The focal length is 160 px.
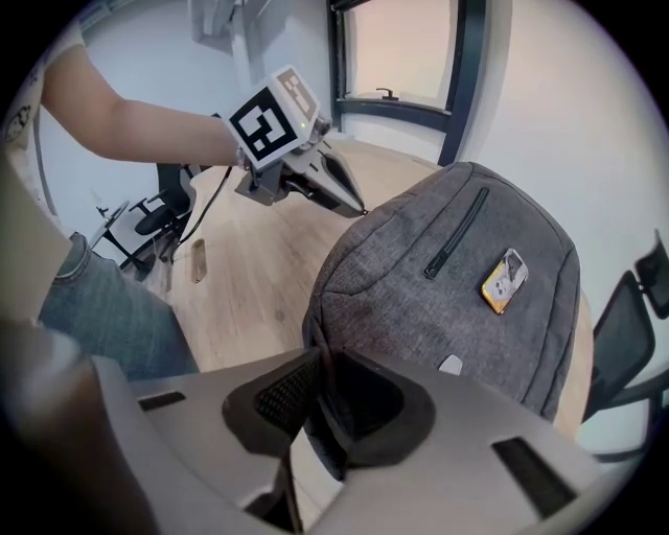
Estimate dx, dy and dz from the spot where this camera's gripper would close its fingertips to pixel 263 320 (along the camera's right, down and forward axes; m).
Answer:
(-0.071, 0.002, 0.057)

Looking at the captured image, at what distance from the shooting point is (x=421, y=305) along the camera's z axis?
13.7 centimetres

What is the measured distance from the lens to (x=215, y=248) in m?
0.23

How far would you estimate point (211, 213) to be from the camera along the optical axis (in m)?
0.30

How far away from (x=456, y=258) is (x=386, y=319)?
107mm

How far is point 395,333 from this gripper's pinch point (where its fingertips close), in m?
0.07

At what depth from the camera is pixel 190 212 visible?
324 mm

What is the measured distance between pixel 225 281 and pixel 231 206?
219mm

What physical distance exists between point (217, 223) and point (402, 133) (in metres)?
0.97

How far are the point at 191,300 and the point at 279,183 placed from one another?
0.20 metres

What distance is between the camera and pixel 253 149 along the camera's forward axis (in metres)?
0.11

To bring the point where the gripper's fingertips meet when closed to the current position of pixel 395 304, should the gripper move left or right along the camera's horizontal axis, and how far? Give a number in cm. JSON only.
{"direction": "right", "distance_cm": 6.5}

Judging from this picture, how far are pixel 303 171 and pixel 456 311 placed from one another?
202 millimetres

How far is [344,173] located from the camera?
0.19 meters

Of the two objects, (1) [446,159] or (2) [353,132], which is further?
(2) [353,132]

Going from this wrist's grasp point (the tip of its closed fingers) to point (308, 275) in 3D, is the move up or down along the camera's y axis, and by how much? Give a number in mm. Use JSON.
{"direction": "up", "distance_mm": 48}

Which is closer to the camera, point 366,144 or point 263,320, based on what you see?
point 263,320

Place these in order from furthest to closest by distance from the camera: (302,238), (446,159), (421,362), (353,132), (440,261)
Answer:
(353,132)
(446,159)
(302,238)
(440,261)
(421,362)

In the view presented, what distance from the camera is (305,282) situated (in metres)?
0.19

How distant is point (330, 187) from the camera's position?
168 mm

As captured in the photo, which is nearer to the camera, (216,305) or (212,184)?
(216,305)

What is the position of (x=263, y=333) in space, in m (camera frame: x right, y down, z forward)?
(-0.075, 0.067, 0.155)

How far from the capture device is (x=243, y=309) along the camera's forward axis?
170 mm

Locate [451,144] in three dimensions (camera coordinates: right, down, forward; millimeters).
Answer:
(498, -538, 471)

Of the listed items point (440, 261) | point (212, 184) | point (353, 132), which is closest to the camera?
point (440, 261)

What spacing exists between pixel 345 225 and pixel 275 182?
0.13 m

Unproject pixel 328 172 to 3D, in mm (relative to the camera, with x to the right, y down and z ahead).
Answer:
(-6, -115, 168)
